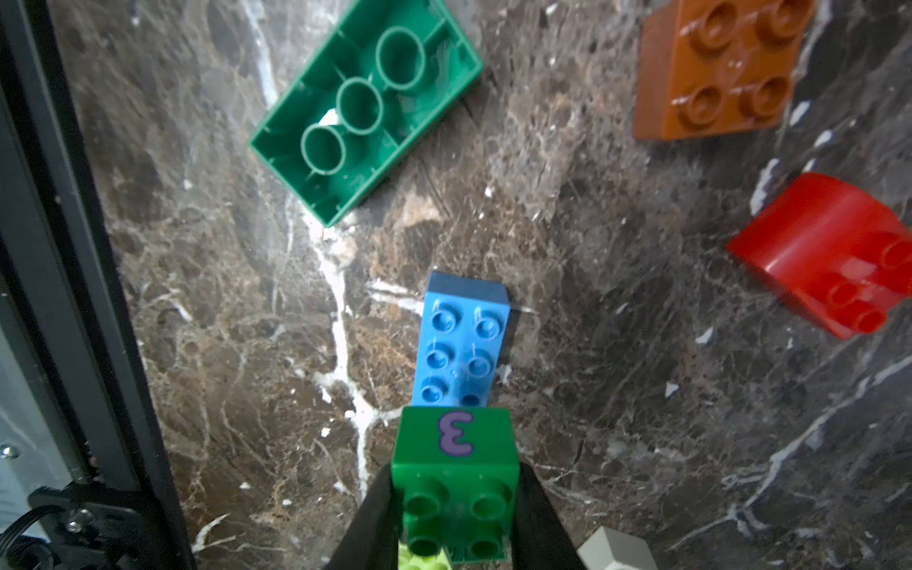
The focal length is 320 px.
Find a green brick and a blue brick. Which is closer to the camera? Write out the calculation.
Green brick: pixel (454, 471), depth: about 7.7 cm
Blue brick: pixel (467, 305), depth: about 11.6 cm
Depths: 7.7 < 11.6
Closer: green brick
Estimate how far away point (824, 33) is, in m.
0.099
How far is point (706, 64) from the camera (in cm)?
8.8
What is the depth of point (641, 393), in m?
0.153
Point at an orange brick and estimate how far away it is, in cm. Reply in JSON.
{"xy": [717, 48], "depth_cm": 8.5}
